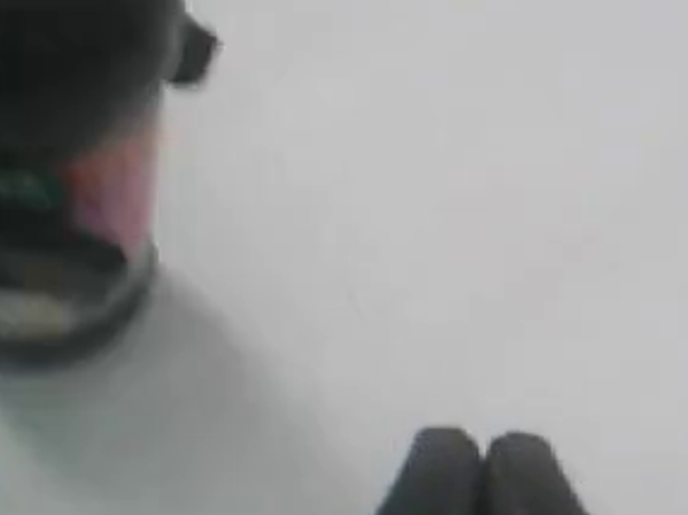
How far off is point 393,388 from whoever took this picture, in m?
0.376 metres
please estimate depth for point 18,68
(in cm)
20.8 centimetres
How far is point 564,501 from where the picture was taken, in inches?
4.0 inches
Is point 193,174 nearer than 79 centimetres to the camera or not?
yes
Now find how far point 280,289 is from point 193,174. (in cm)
5.0 centimetres
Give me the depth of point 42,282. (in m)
0.277 metres
